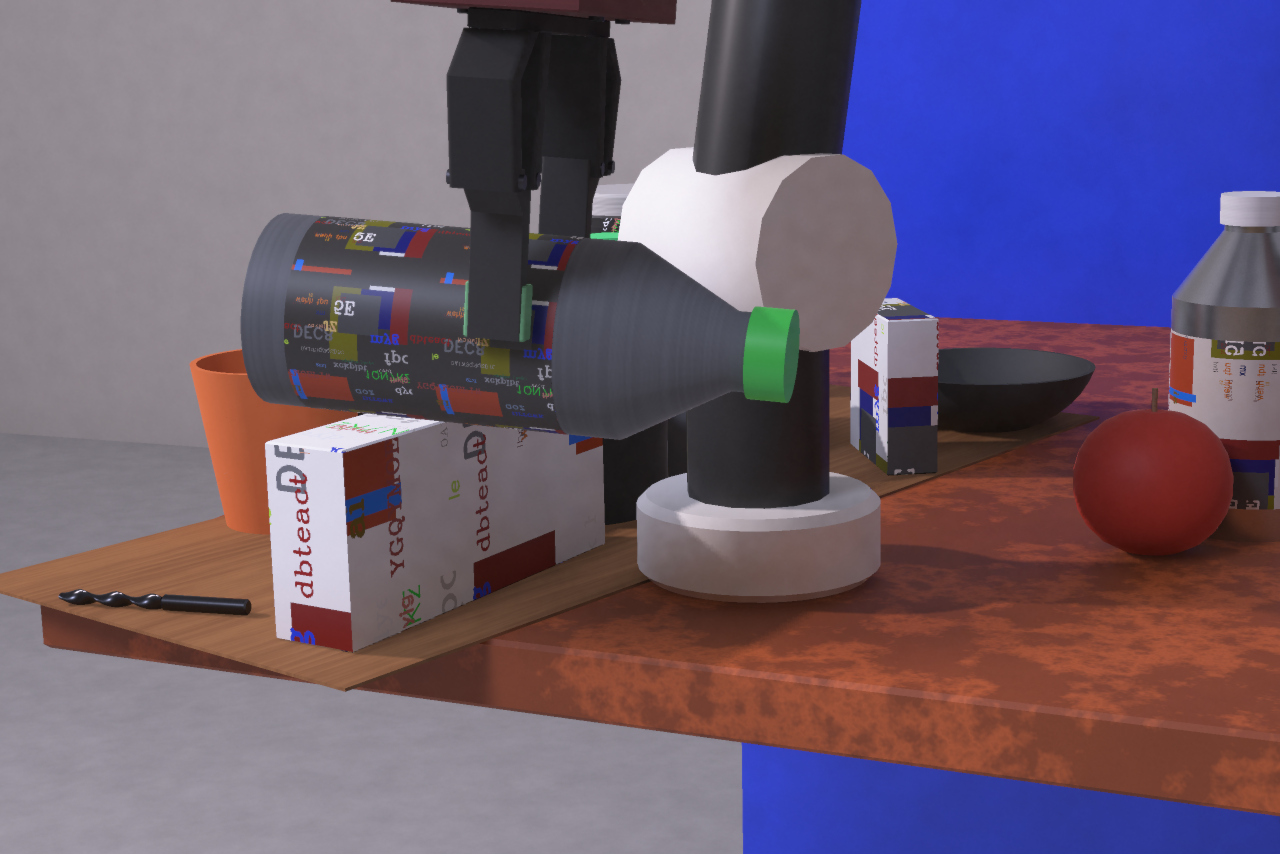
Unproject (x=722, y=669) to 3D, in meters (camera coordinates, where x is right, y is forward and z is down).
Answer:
(0.030, 0.744, 0.090)

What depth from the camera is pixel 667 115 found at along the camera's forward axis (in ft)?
13.626

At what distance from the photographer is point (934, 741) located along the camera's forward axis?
71.3cm

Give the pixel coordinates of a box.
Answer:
(418, 520)

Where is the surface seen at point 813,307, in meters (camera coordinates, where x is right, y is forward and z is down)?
(0.069, 0.804, -0.048)

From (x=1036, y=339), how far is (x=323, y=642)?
0.805 m

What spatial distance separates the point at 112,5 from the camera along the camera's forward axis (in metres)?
4.607

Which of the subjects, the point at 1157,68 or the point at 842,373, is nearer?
the point at 842,373

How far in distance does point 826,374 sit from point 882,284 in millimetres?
44

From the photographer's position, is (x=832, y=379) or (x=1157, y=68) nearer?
(x=832, y=379)

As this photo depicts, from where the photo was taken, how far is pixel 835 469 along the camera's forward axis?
1.051 meters

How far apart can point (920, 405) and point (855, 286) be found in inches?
8.80

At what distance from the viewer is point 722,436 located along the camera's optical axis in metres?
0.828

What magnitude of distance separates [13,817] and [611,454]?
1.862m

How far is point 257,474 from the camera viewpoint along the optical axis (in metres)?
0.933

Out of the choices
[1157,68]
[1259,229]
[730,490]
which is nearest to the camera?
[730,490]

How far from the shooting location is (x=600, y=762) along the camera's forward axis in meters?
2.705

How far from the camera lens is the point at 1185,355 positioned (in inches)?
35.57
